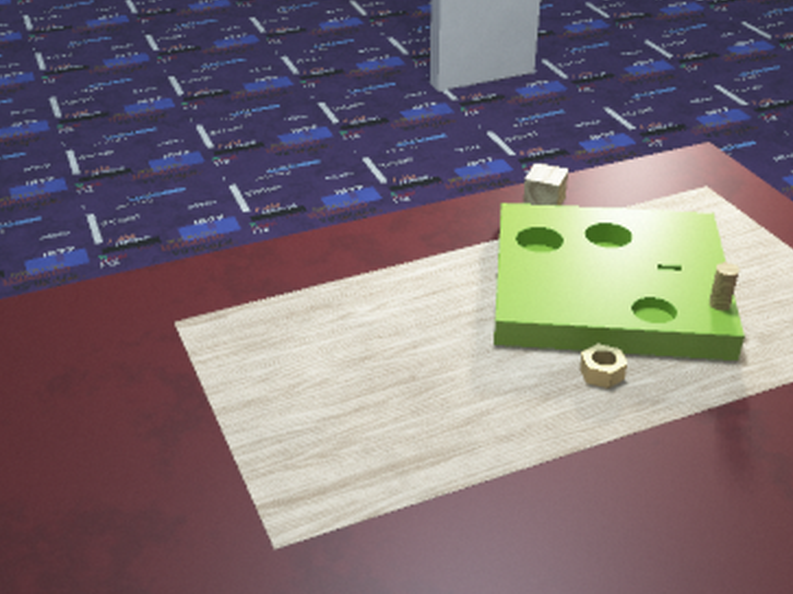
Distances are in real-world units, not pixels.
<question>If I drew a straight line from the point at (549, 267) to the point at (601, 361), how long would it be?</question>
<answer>Approximately 0.113 metres.</answer>
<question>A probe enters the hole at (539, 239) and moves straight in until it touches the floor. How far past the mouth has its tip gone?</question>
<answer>Approximately 0.020 metres.</answer>
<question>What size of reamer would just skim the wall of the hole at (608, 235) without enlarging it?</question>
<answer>Approximately 0.044 metres.</answer>
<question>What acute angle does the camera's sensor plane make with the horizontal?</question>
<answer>Approximately 54°.</answer>
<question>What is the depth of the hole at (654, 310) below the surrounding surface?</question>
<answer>Approximately 0.011 metres.</answer>
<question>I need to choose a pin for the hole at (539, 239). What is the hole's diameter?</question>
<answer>Approximately 0.044 metres.</answer>
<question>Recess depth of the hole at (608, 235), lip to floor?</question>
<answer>Approximately 0.023 metres.</answer>
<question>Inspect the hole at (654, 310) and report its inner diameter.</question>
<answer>Approximately 0.037 metres.</answer>
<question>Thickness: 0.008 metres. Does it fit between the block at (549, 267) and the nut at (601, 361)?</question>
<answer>Yep.</answer>
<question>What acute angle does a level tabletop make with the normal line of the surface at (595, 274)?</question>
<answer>Approximately 90°.</answer>
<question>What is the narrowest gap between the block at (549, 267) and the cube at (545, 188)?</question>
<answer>Approximately 0.025 metres.</answer>
